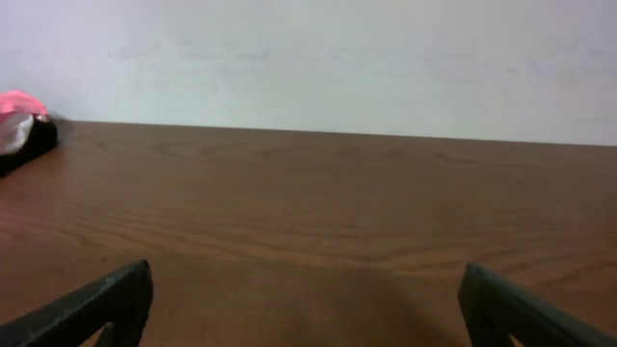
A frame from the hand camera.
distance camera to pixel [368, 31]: 52.5 cm
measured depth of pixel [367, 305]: 28.4 cm
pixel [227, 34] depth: 55.4 cm
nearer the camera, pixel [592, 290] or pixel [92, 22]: pixel [592, 290]
